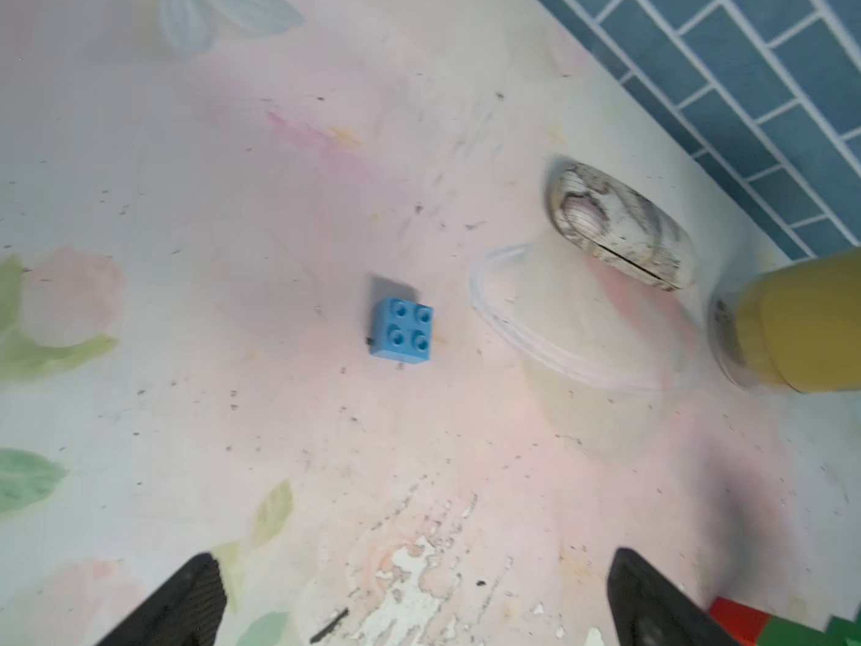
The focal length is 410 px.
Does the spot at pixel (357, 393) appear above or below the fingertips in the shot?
Above.
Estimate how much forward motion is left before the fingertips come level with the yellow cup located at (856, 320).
Approx. 217 mm.
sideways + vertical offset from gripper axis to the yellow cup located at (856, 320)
Right by 337 mm; down by 51 mm.
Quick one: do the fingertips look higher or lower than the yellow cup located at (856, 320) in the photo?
Lower.
